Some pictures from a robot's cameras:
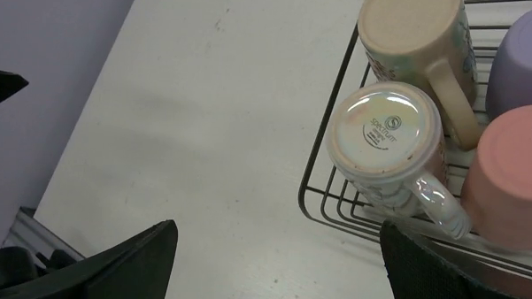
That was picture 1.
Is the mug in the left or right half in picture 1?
right
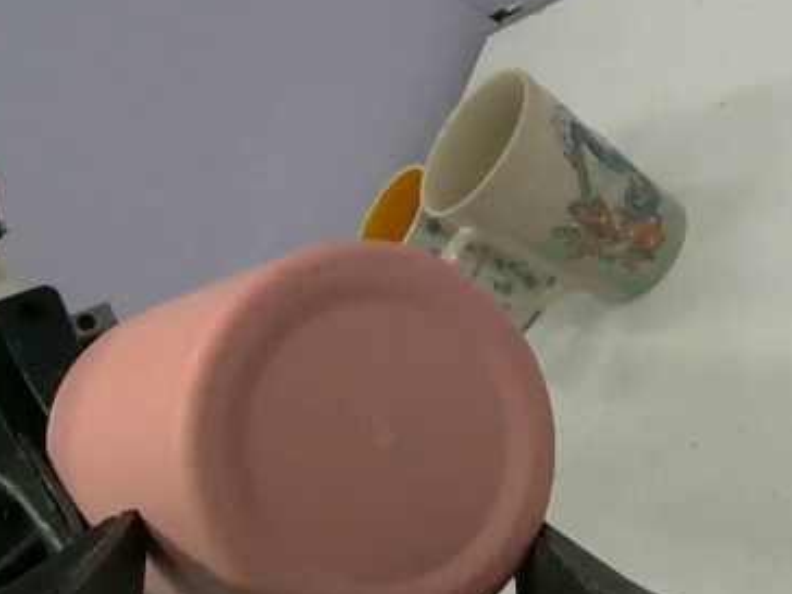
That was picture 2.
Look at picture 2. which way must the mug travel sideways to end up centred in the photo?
left
